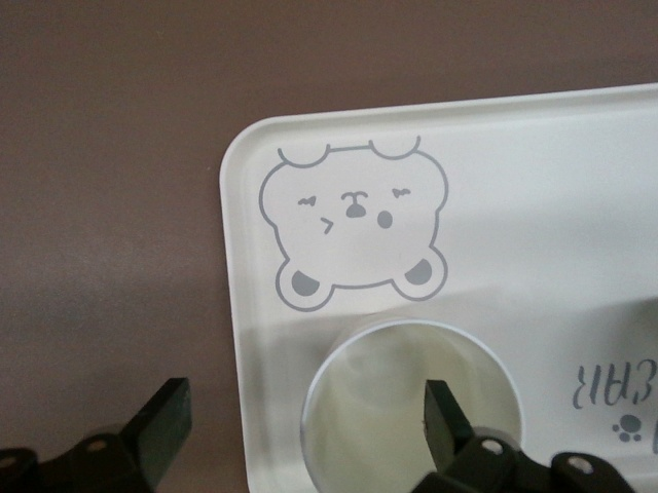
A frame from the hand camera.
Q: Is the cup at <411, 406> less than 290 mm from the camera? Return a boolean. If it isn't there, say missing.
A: True
